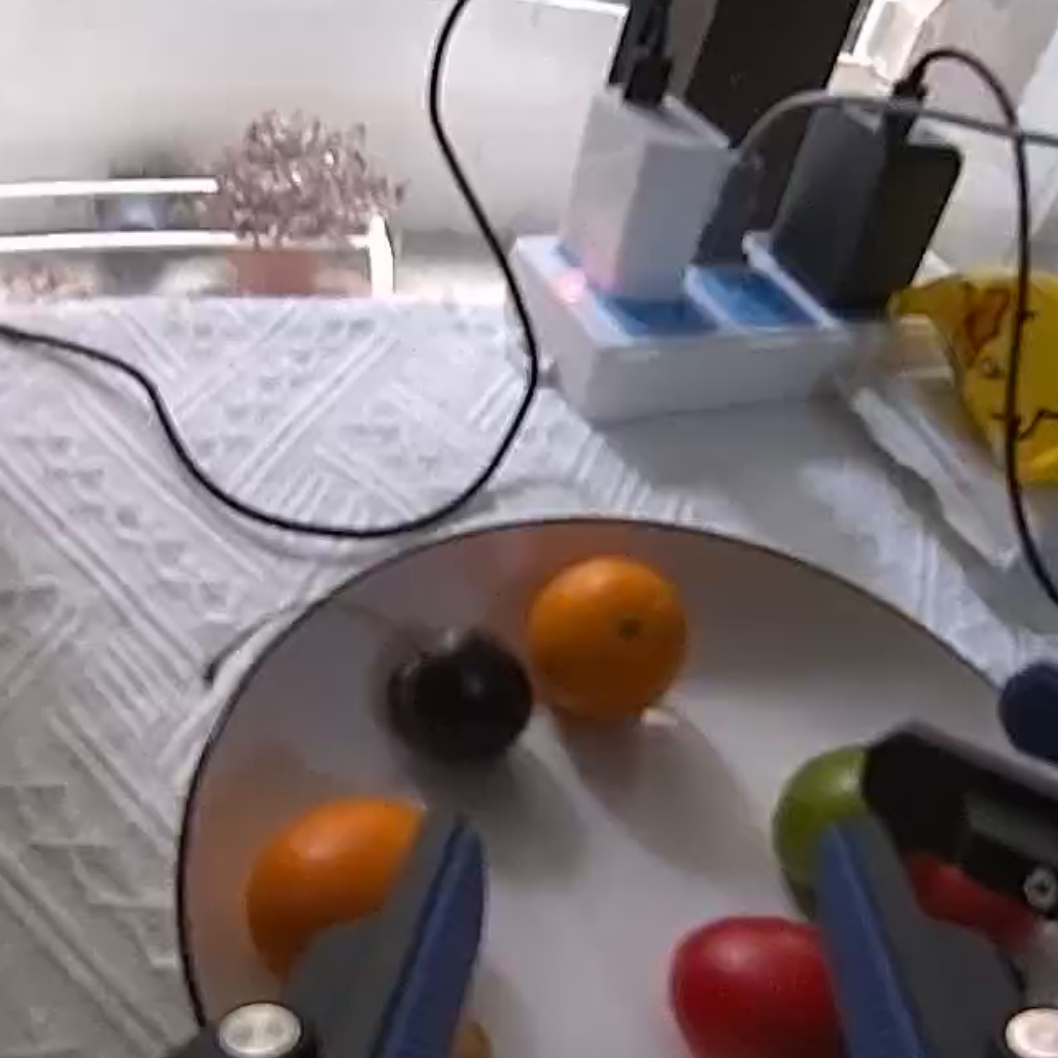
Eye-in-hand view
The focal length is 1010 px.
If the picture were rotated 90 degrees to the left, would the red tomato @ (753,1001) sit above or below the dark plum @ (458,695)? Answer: above
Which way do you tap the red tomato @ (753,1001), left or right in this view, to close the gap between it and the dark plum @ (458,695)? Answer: left
